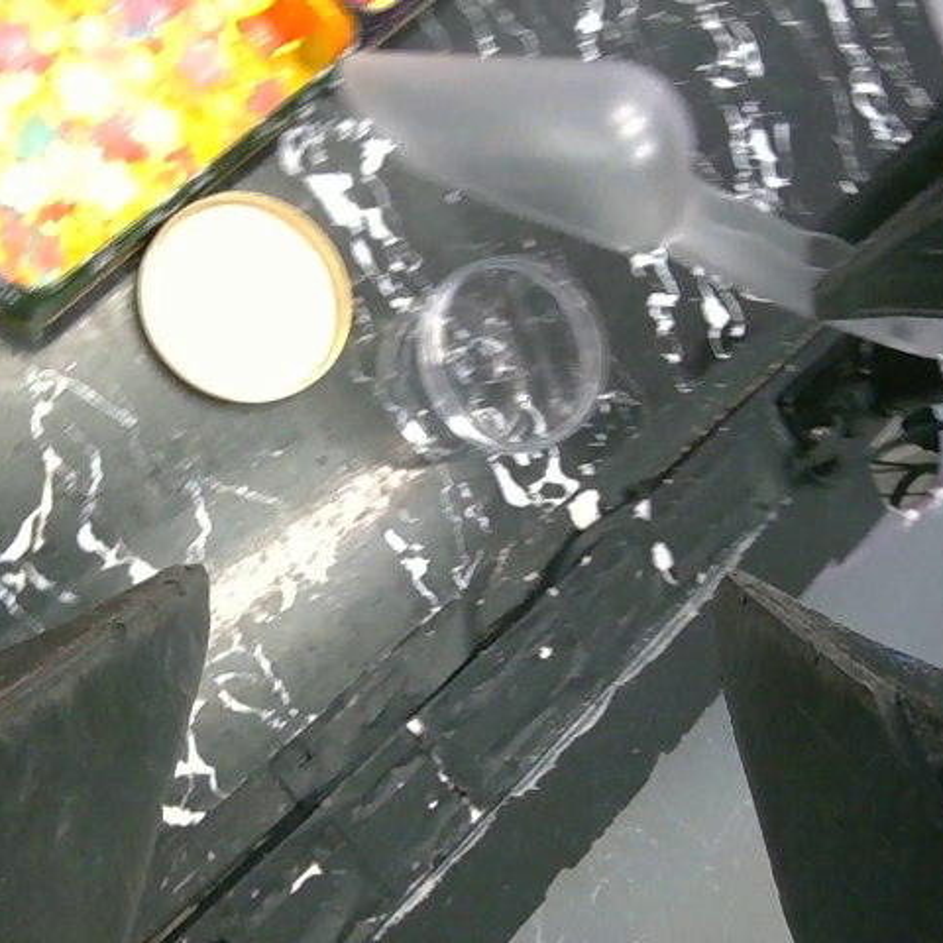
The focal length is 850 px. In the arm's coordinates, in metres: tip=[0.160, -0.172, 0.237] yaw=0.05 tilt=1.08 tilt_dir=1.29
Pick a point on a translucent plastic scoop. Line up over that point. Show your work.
Translucent plastic scoop: at (556, 136)
Where the gripper would land: (172, 575)
Gap right in the picture ≈ 0.068 m
Gap up in the picture ≈ 0.129 m
Picture right, in the arm's axes = (cos(yaw), sin(yaw)) = (cos(0.05), sin(0.05)) = (0.999, 0.050)
Picture up, in the arm's axes = (-sin(yaw), cos(yaw)) = (-0.050, 0.999)
Move = gap right · picture right + gap up · picture up = 0.068 · (0.999, 0.050) + 0.129 · (-0.050, 0.999) = (0.061, 0.132) m
New position = tip + move = (0.160, -0.172) + (0.061, 0.132) = (0.221, -0.040) m
Length of the move = √(0.061² + 0.132²) = 0.145 m
Lined up already (within 0.02 m)? 0.145 ≥ 0.02, so no
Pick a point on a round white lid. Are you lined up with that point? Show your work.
Round white lid: at (244, 295)
Where the gripper would land: (172, 575)
Gap right in the picture ≈ 0.022 m
Gap up in the picture ≈ 0.116 m
Picture right, in the arm's axes = (cos(yaw), sin(yaw)) = (cos(0.05), sin(0.05)) = (0.999, 0.050)
Picture up, in the arm's axes = (-sin(yaw), cos(yaw)) = (-0.050, 0.999)
Move = gap right · picture right + gap up · picture up = 0.022 · (0.999, 0.050) + 0.116 · (-0.050, 0.999) = (0.016, 0.117) m
New position = tip + move = (0.160, -0.172) + (0.016, 0.117) = (0.176, -0.055) m
Length of the move = √(0.016² + 0.117²) = 0.118 m
Lined up (within 0.02 m)? 0.118 ≥ 0.02, so no
